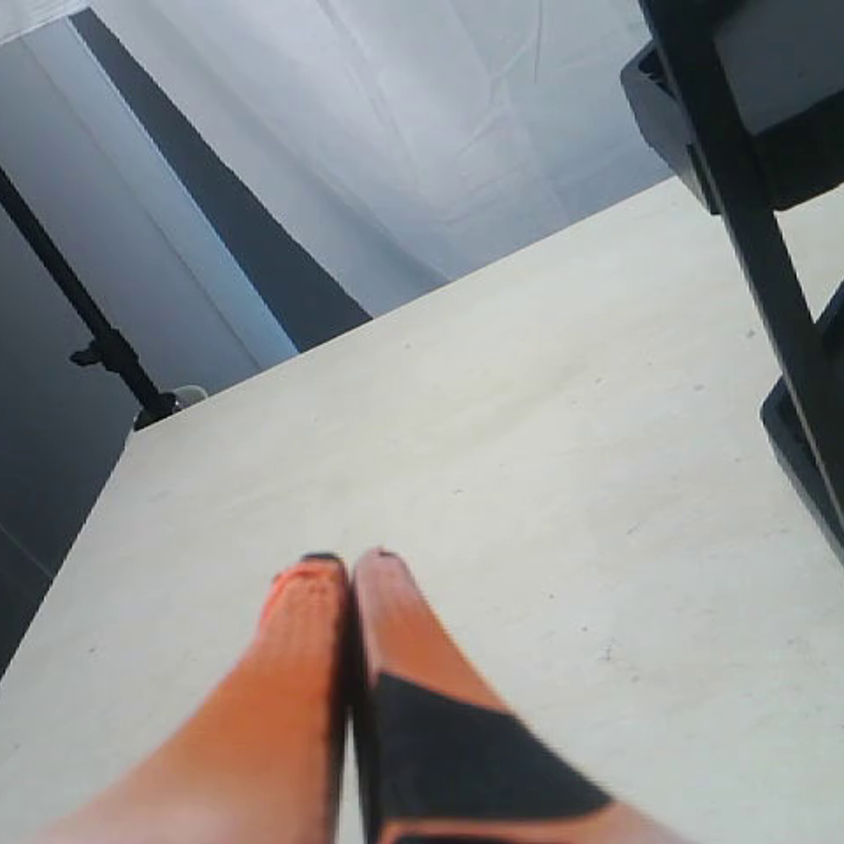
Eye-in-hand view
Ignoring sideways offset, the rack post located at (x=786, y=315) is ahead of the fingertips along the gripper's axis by 5.4 inches.
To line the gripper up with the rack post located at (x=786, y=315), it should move 4.9 inches right and 0.1 inches up.
